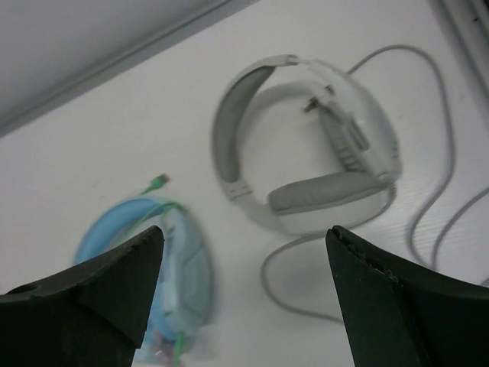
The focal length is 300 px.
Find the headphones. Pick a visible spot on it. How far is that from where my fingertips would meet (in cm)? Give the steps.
Where the fingertips would meet: at (244, 232), depth ~ 14.9 cm
Headphones: at (347, 198), depth ~ 25.9 cm
Forward = object depth - fingertip depth = 25.9 - 14.9 = 11.0 cm
Right of the fingertips ~ 8.8 cm
Down from the fingertips ~ -1.2 cm
Distance = sqrt(forward**2 + right**2 + down**2) = sqrt(11.0**2 + 8.8**2 + (-1.2)**2) = 14.1 cm
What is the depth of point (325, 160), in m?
0.370
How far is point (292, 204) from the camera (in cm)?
28.2
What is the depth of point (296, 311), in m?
0.354
